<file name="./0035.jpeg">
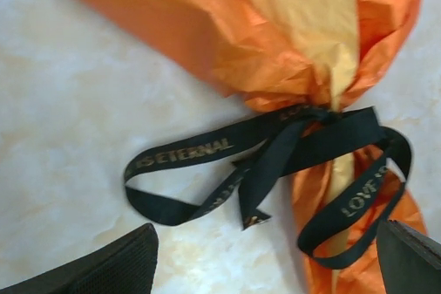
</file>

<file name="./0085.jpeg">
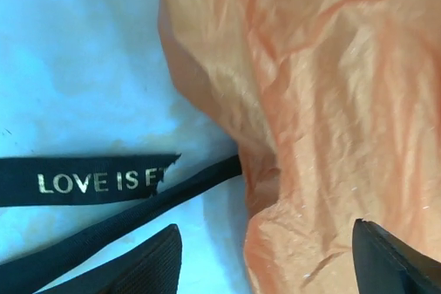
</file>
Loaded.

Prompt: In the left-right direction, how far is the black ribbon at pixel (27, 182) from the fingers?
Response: left 12.3 cm

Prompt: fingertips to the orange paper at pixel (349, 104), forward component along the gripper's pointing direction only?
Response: ~9.3 cm

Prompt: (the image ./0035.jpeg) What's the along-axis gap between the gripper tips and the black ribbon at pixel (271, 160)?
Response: ~12.3 cm

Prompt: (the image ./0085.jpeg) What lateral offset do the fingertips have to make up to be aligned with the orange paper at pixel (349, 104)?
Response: right 4.5 cm

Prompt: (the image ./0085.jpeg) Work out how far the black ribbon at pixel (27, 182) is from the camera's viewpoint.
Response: ~18.8 cm

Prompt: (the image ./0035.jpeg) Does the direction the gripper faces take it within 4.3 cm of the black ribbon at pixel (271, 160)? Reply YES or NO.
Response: NO

